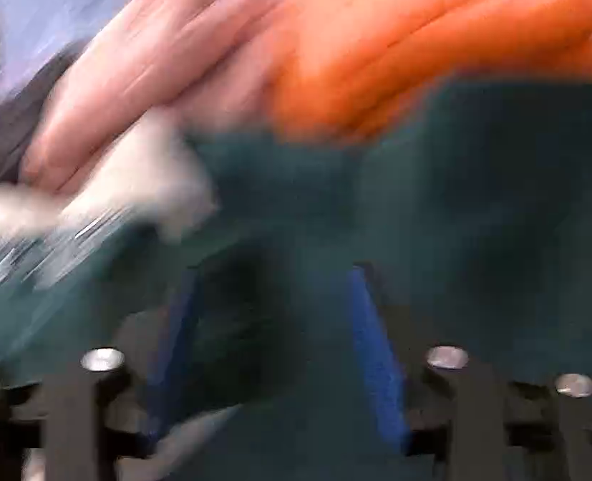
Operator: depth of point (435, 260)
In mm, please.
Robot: 169 millimeters or so.
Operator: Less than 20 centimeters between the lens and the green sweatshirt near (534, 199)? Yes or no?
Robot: Yes.
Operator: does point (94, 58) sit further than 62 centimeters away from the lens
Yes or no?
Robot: No.
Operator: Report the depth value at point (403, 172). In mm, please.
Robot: Its depth is about 190 millimeters.
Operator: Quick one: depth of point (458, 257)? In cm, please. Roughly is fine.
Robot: 16 centimeters or so.
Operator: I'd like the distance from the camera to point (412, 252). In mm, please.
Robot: 175 millimeters, roughly.
